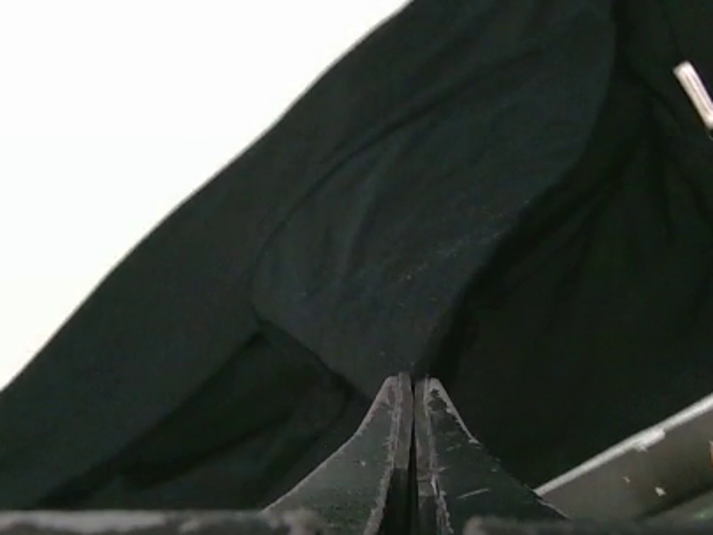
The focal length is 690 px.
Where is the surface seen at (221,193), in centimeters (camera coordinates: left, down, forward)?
(8.7, -4.9, 46.5)

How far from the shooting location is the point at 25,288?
1.835ft

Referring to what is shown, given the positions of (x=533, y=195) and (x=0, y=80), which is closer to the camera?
(x=533, y=195)

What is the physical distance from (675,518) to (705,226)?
0.149 meters

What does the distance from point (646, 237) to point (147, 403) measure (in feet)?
1.140

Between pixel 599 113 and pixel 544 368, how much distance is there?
0.139 metres

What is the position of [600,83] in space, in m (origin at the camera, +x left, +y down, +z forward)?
(-0.128, -0.096, 0.350)

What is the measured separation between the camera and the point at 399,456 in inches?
3.69

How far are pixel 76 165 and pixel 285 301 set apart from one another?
213 mm

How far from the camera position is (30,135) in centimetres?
55.5

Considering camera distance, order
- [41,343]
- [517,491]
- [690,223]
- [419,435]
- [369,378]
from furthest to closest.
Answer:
1. [41,343]
2. [369,378]
3. [690,223]
4. [419,435]
5. [517,491]

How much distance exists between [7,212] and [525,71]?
423mm

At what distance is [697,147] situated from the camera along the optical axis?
32.7cm

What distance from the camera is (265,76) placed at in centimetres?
45.0

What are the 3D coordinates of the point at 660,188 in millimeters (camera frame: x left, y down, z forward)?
(-156, -41, 338)

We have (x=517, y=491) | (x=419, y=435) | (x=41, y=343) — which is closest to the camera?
(x=517, y=491)

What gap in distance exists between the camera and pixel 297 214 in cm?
43.6

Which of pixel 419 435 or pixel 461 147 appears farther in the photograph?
pixel 461 147

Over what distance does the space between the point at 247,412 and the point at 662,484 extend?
0.257m

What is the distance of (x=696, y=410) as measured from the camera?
33.2cm

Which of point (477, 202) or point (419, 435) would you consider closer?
point (419, 435)

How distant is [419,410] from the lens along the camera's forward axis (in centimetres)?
11.6

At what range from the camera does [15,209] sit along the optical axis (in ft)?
1.851
